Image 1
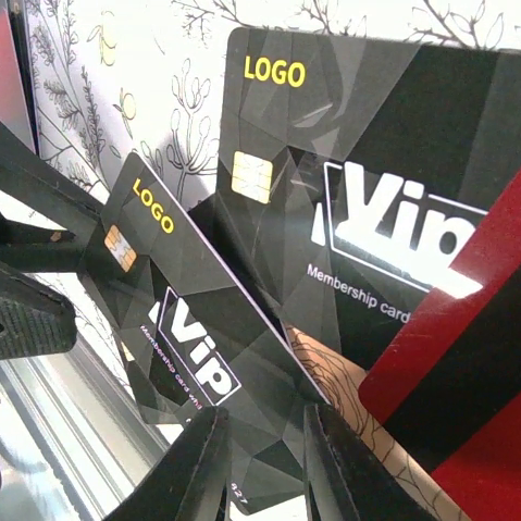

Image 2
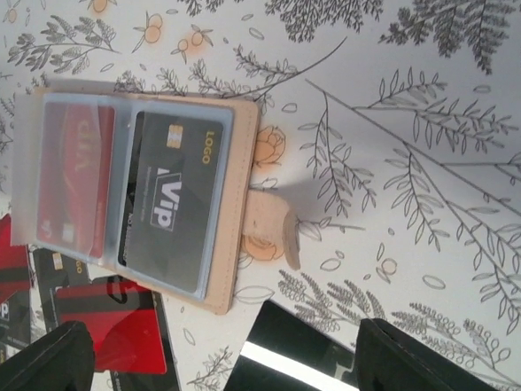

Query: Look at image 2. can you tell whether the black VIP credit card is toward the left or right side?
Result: left
